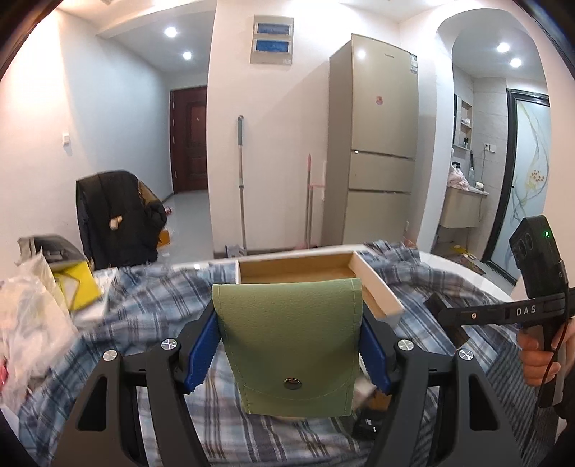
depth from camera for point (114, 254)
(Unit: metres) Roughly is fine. 1.12
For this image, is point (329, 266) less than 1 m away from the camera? Yes
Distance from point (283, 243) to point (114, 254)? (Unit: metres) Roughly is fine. 1.36
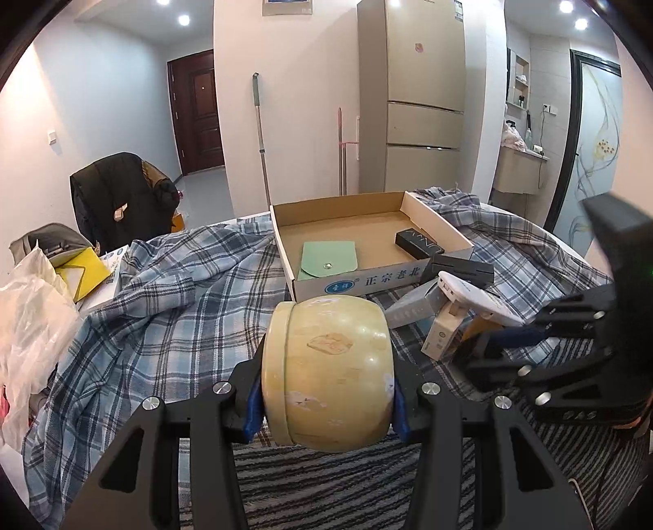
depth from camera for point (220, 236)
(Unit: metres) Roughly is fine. 0.35
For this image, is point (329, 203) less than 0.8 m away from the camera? Yes
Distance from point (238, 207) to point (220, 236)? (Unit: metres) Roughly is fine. 1.50
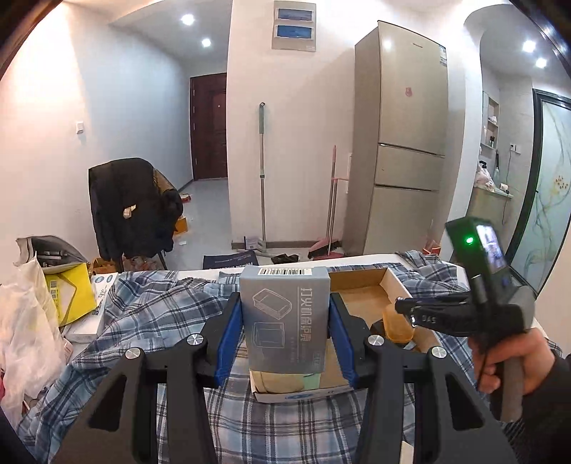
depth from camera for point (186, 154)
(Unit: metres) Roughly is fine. 3.61
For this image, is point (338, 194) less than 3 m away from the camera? Yes
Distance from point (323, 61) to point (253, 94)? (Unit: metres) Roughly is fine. 0.58
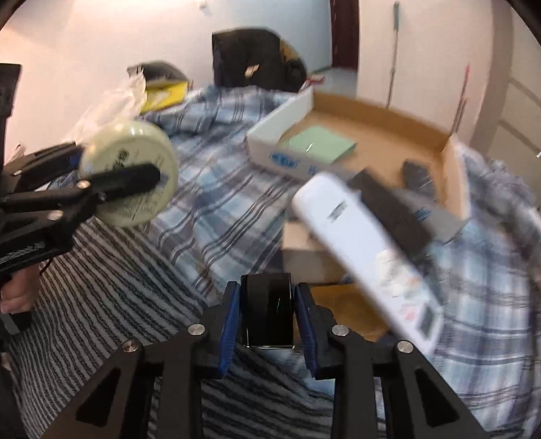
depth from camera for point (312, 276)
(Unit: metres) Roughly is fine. 0.15
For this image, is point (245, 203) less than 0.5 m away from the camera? Yes
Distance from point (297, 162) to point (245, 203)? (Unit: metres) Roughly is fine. 0.07
